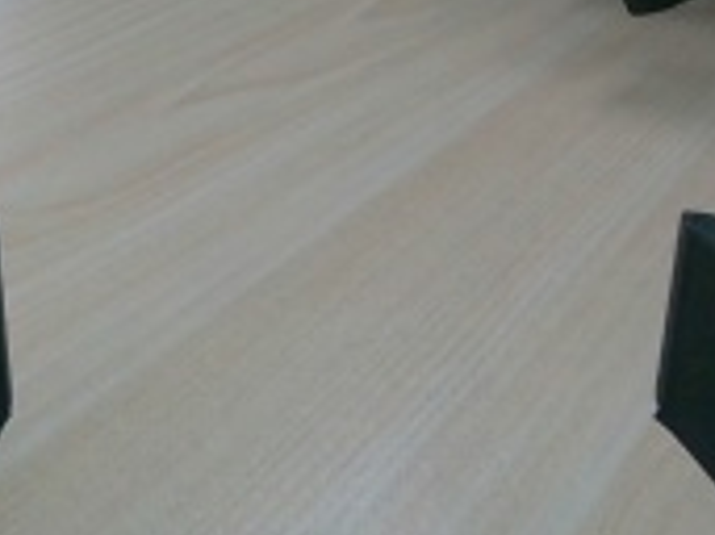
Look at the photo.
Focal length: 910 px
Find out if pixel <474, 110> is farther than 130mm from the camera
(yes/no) Yes
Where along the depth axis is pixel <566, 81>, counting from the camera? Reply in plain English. Looks like 285mm.
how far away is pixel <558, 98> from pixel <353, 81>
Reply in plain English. About 61mm.
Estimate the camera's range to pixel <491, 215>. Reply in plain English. Roughly 226mm.
